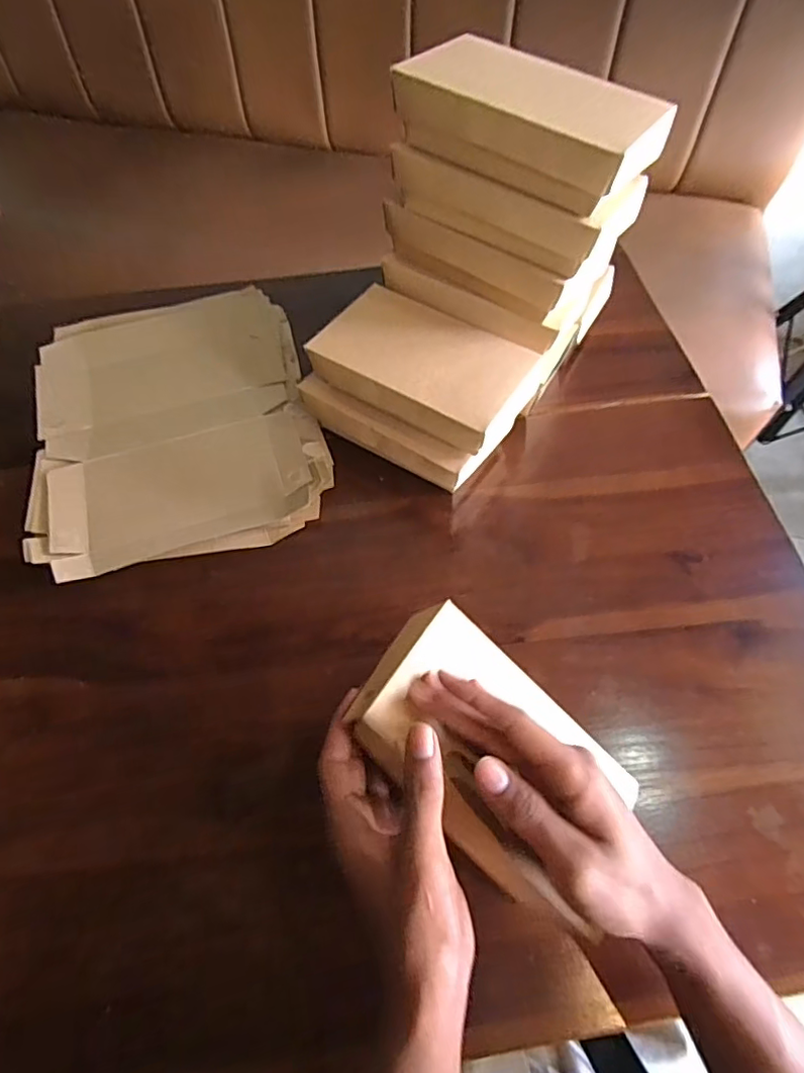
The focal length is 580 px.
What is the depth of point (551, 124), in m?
0.418
